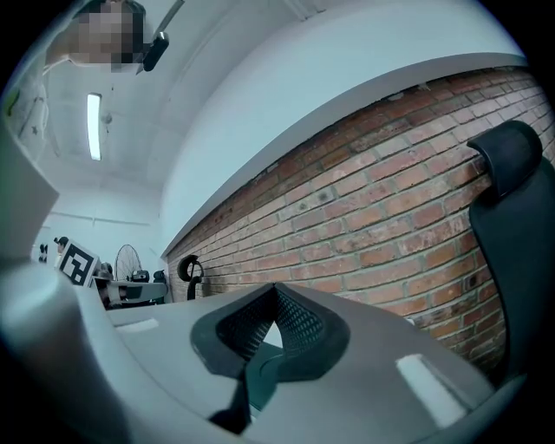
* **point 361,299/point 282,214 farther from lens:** Point 282,214.
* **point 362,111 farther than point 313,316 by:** 29.3 centimetres.
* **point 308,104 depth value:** 33.9 centimetres.
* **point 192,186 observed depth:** 89.0 centimetres.
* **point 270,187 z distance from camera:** 58.5 centimetres.
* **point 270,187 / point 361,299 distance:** 55.0 centimetres.
